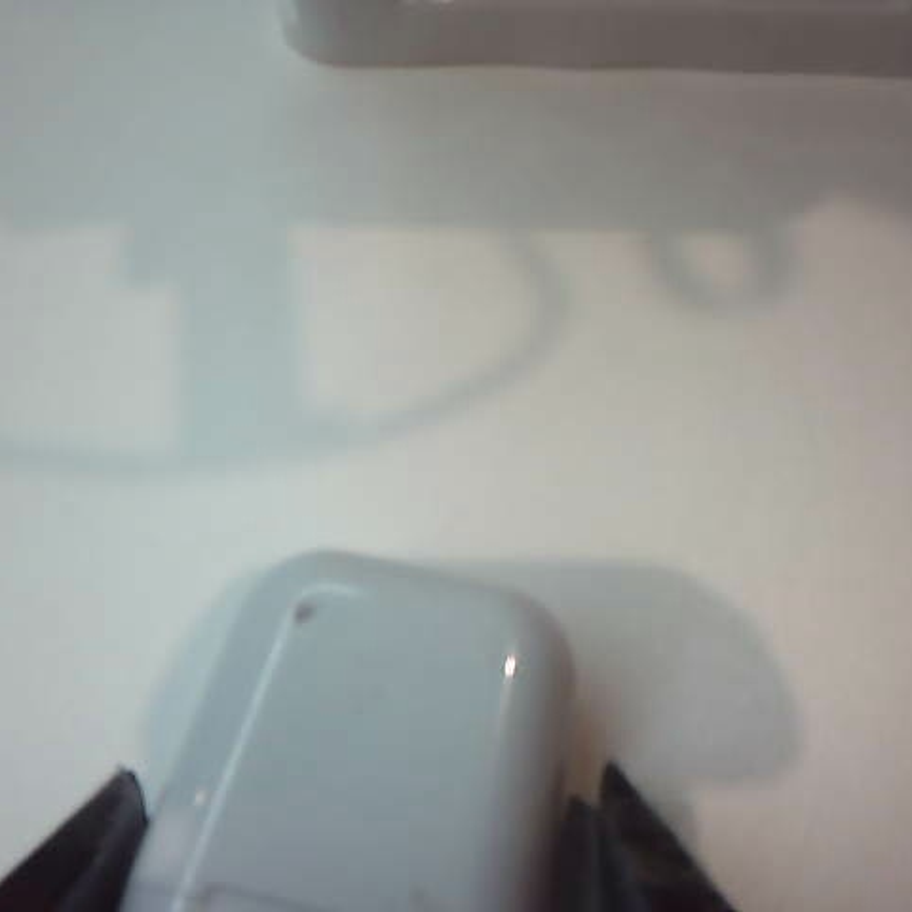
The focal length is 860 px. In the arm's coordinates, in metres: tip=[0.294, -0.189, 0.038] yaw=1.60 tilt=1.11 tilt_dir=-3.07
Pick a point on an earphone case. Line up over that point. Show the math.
Earphone case: pixel (373, 734)
Spot straight below the gripper: (370, 804)
Error right in the image ~ 0.001 m
Error up in the image ~ 0.005 m
Image right, in the arm's axes = (cos(yaw), sin(yaw)) = (cos(1.60), sin(1.60)) = (-0.029, 1.000)
Image up, in the arm's axes = (-sin(yaw), cos(yaw)) = (-1.000, -0.029)
Move = error right * image right + error up * image up = 0.001 * (-0.029, 1.000) + 0.005 * (-1.000, -0.029) = (-0.005, 0.001) m
Goal = tip + move = (0.294, -0.189) + (-0.005, 0.001) = (0.289, -0.188) m
Length of the move = sqrt((-0.005)**2 + 0.001**2) = 0.005 m
Lined up before the move (within 0.02 m)? 0.005 < 0.02, so yes
